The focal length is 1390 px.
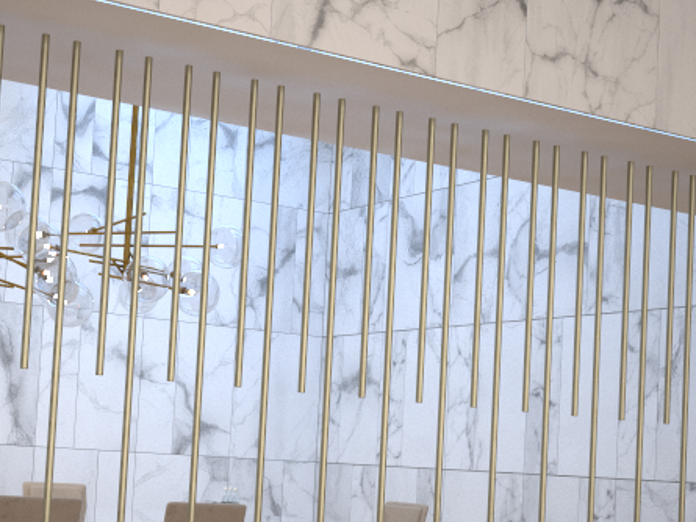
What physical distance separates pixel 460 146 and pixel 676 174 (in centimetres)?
85

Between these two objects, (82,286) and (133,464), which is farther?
(133,464)

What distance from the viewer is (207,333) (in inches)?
516

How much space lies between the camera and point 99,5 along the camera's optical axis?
395cm

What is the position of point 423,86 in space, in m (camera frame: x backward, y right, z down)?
(-4.67, 0.24, -0.57)

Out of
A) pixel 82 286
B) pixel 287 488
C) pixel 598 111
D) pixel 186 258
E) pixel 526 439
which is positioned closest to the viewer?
pixel 598 111

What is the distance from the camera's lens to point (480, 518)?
11.6 meters

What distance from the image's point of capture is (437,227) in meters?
12.6

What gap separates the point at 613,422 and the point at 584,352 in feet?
2.10

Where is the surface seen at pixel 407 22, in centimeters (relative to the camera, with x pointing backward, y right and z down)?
(-450, 18, -75)

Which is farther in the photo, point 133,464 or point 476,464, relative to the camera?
point 133,464

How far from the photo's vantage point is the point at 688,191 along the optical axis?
617 cm

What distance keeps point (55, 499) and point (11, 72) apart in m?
2.90

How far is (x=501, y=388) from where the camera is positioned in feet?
38.1

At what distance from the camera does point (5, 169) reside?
12.1 meters

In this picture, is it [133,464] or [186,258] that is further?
[133,464]

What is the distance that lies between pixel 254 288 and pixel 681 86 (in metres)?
8.57

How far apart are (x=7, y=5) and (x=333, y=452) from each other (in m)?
9.87

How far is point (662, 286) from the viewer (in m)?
10.3

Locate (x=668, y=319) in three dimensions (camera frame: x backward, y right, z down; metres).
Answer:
(-5.48, 1.23, 0.23)

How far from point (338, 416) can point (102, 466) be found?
2.43 m

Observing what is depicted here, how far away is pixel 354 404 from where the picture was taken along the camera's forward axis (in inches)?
523

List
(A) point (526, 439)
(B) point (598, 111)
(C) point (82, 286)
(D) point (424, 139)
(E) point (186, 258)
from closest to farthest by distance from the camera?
(B) point (598, 111) → (D) point (424, 139) → (C) point (82, 286) → (E) point (186, 258) → (A) point (526, 439)
